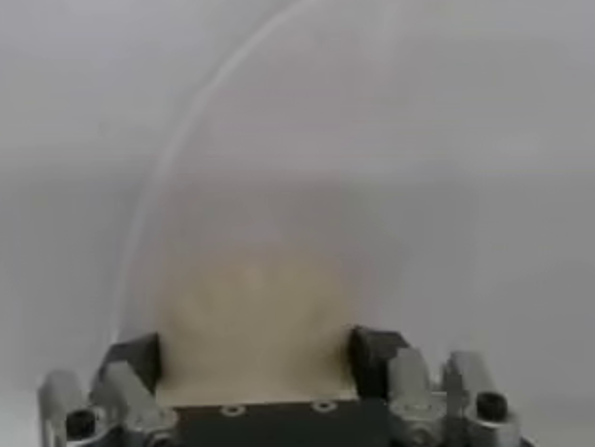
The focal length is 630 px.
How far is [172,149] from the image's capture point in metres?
0.24

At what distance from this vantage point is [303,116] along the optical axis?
9.71 inches

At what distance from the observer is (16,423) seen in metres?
0.24

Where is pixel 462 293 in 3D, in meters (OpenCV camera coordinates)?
(0.063, 0.027, 0.251)

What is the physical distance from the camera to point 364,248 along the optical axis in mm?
249

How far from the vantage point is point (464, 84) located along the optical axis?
252 mm

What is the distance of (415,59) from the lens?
0.25 meters

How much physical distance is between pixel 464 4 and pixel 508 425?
0.16 meters

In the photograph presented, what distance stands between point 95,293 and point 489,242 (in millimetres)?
155

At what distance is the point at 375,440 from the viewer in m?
0.15

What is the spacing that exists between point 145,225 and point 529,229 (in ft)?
0.48

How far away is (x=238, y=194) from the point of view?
0.791ft

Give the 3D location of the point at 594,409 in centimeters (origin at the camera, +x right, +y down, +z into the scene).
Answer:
(11.1, 7.0, 25.2)

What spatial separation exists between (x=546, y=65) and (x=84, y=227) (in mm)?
192
